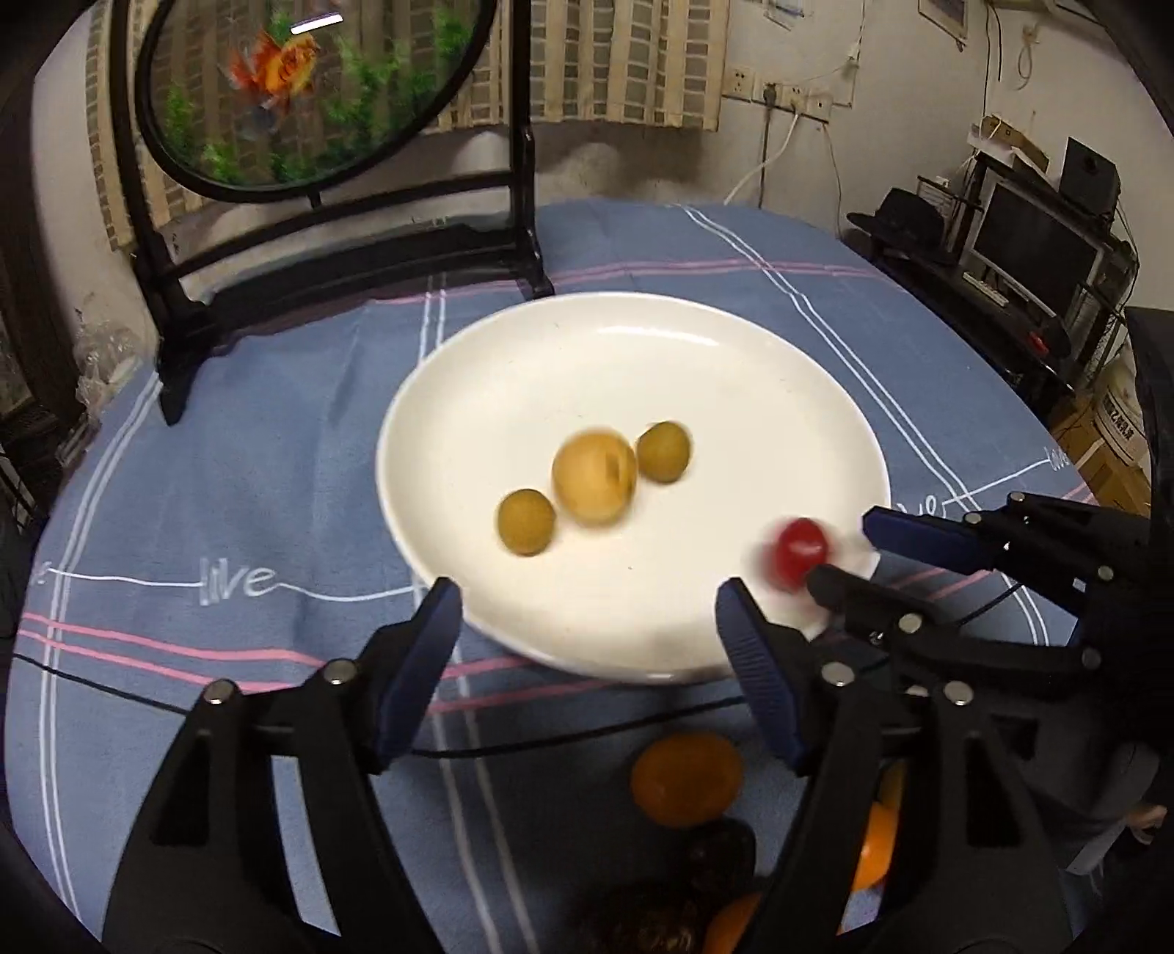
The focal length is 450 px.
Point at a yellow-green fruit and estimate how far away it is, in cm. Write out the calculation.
Pixel: (523, 514)
Endpoints: (526, 489), (526, 555)
Span in the image = 555 − 489 = 66 px
True span ≈ 2.7 cm
Distance from the camera = focal length × true span / span in the image = 450 × 2.7 / 66 = 18.4 cm
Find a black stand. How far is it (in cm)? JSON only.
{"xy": [438, 246], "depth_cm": 33.0}
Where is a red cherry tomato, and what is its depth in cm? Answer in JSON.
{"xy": [800, 548], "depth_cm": 15.8}
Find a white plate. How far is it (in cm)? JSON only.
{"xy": [621, 601], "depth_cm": 17.7}
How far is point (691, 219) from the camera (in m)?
0.47
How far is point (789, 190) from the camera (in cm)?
93.6
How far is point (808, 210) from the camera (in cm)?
98.5
